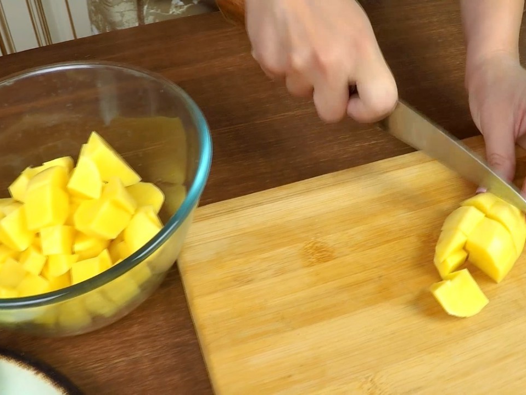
farther target (the surface at (430, 43), the chef's knife at (451, 154)): The surface at (430, 43).
camera range to the partially cut potato at (482, 237): 476mm.
shallower of the surface at (116, 335) and the surface at (475, 16): The surface at (116, 335).
the small potato piece at (491, 249) z-depth: 469mm.
the surface at (525, 206) distance to camera: 490mm.
3D dist the surface at (116, 335) to the chef's knife at (451, 154): 255mm.
point-to-point distance the partially cut potato at (482, 237)–the small potato piece at (491, 249): 11mm.
